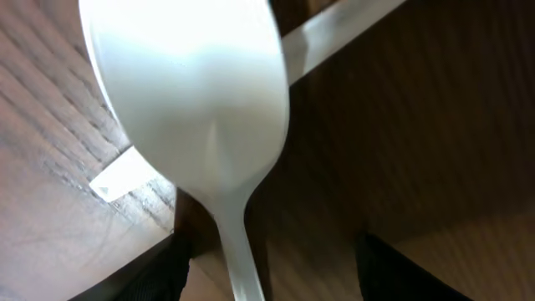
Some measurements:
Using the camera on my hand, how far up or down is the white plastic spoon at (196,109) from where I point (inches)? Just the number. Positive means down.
-2.1

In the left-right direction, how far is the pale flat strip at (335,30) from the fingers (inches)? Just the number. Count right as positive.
0.6

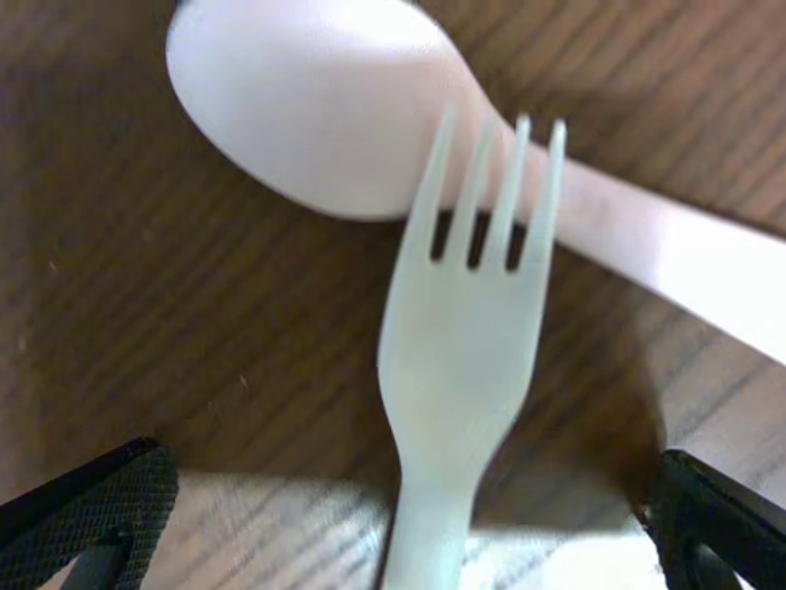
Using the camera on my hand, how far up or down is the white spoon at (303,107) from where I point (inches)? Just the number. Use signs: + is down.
-2.5

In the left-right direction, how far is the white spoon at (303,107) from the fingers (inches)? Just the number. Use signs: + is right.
-0.6

